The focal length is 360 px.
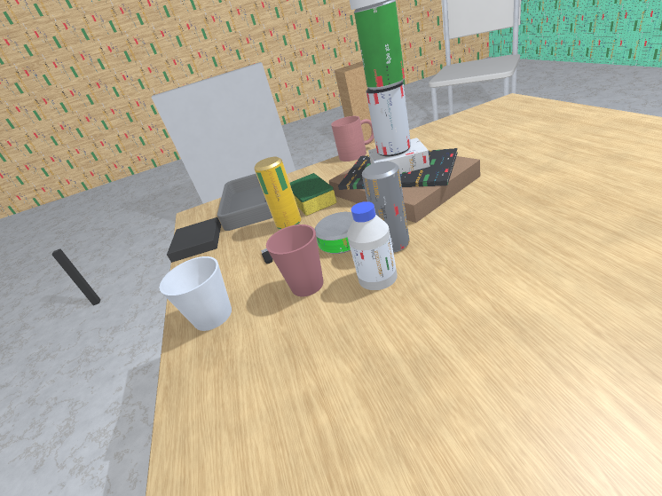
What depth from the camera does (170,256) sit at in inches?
27.98

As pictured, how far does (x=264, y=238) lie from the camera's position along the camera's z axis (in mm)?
708

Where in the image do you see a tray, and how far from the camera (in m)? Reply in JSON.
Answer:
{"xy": [241, 199], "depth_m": 0.890}

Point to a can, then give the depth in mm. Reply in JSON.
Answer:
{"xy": [388, 200], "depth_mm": 516}

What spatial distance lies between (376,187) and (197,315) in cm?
30.4

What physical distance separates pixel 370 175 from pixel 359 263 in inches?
4.88

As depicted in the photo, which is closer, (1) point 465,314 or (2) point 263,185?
(1) point 465,314

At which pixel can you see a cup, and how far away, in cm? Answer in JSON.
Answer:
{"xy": [201, 299], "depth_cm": 48.7}

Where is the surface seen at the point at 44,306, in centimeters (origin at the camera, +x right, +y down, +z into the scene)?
(-155.1, 31.6, 197.1)

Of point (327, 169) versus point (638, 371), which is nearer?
point (638, 371)

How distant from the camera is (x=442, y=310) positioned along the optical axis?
1.482ft

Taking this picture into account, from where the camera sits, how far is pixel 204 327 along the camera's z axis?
0.521m

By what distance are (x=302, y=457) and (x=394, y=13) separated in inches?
24.14

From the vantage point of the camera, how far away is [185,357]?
492 mm

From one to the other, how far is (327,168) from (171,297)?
22.20 inches

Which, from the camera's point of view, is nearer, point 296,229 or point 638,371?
point 638,371

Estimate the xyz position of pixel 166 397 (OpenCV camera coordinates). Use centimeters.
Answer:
(-20.0, 18.2, 44.2)

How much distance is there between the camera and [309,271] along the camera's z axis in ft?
1.670

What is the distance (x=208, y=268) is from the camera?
0.542 meters

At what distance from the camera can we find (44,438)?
123.4 cm
